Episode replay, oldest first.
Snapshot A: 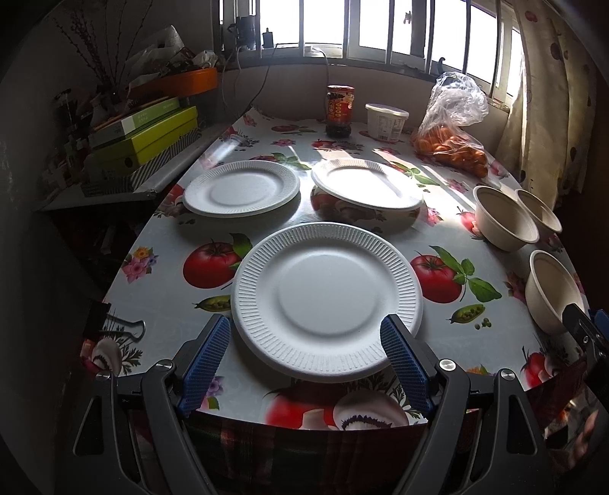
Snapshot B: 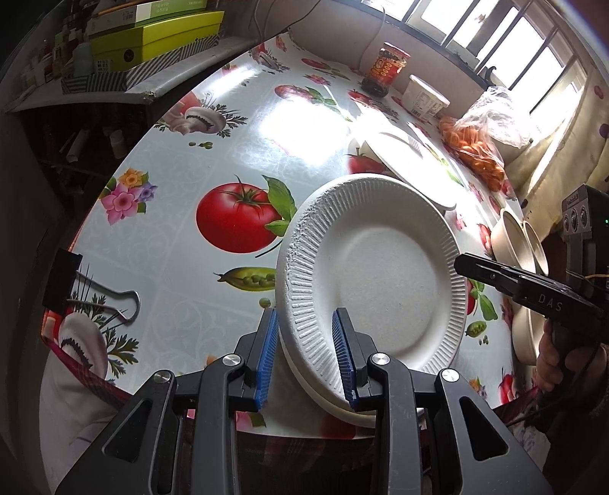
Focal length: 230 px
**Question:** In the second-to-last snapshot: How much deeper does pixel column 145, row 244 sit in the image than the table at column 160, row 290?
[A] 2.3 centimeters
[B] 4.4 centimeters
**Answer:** B

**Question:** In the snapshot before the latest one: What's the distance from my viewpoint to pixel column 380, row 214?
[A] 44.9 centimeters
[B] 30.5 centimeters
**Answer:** B

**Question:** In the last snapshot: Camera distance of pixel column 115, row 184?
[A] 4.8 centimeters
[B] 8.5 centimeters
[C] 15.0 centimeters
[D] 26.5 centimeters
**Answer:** C

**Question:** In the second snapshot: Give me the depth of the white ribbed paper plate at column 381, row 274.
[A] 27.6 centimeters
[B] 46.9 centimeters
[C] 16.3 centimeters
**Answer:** C

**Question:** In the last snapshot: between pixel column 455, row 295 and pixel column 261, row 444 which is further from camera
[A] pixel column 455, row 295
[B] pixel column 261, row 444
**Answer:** A

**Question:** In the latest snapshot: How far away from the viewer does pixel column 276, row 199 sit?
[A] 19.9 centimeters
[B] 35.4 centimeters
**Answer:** A

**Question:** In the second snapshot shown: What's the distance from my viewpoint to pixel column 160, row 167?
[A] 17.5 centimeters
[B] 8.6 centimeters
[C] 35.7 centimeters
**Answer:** A

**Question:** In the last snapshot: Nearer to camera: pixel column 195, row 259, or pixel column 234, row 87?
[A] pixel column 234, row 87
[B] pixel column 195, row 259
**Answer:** B

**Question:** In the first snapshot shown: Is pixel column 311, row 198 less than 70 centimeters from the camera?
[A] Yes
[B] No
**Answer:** A

